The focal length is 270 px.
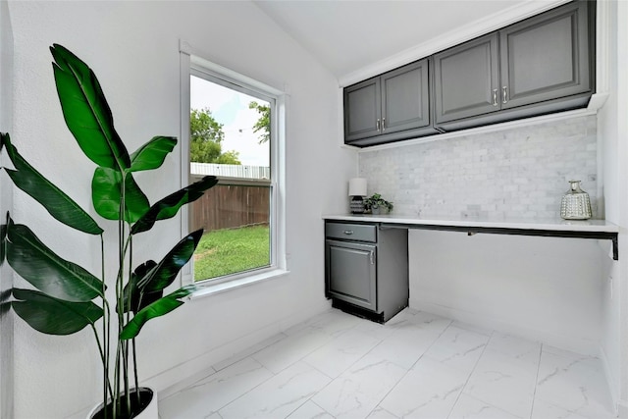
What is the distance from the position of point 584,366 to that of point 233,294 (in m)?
2.53

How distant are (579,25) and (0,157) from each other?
320cm

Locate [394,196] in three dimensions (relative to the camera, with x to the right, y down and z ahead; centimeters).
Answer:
(92, -14, 310)

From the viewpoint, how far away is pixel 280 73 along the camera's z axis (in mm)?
2471

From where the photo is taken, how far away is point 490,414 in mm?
1464

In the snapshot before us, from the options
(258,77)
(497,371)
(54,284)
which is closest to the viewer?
(54,284)

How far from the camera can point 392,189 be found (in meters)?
3.12

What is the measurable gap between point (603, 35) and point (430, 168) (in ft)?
4.73

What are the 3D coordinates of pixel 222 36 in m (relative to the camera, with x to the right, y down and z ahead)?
(-0.69, -1.30, 2.05)

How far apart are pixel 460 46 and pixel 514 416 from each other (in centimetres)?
261

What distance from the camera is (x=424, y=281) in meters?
2.88

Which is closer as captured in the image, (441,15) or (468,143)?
(441,15)

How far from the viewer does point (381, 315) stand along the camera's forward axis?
259 cm

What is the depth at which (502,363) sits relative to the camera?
193 centimetres

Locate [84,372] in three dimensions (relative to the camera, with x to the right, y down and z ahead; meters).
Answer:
(-1.20, 0.86, 1.44)

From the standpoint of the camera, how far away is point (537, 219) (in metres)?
2.18

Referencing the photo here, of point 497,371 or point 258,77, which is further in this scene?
point 258,77

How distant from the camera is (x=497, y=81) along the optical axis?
6.94 ft

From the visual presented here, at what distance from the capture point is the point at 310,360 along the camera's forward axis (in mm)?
1992

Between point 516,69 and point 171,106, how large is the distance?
249 centimetres

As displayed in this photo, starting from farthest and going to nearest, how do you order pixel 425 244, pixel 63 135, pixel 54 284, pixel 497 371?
1. pixel 425 244
2. pixel 497 371
3. pixel 63 135
4. pixel 54 284

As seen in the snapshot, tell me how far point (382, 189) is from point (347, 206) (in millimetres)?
447
